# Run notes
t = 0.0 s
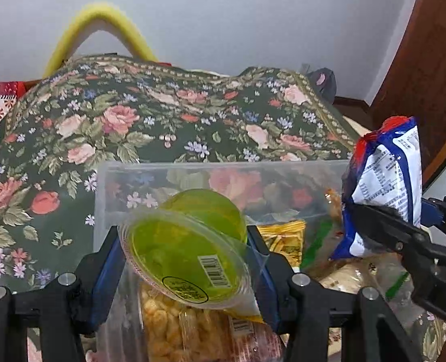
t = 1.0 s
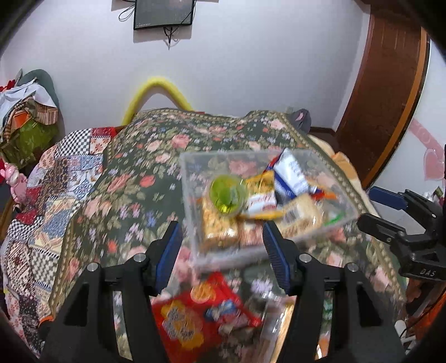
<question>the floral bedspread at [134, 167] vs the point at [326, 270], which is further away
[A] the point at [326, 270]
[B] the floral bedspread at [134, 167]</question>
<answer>B</answer>
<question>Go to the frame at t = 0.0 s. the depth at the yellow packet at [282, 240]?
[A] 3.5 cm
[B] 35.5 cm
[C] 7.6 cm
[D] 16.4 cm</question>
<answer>D</answer>
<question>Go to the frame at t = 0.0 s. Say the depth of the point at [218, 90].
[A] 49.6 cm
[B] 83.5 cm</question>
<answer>A</answer>
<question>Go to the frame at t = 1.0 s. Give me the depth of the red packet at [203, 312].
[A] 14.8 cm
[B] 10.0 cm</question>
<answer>A</answer>
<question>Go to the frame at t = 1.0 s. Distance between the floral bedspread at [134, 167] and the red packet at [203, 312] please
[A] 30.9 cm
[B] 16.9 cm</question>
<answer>A</answer>
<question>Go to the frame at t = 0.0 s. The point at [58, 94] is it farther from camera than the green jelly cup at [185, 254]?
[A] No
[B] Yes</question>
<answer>B</answer>
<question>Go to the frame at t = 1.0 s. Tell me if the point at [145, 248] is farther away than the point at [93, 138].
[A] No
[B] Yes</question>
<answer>A</answer>
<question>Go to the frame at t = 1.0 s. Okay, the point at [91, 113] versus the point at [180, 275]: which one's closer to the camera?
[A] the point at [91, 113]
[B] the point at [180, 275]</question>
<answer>B</answer>
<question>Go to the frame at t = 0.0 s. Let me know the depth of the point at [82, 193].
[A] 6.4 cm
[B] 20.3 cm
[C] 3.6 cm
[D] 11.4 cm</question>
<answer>B</answer>
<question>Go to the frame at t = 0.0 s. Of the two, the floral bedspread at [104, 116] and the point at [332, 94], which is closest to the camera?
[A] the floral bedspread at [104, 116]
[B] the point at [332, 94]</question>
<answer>A</answer>
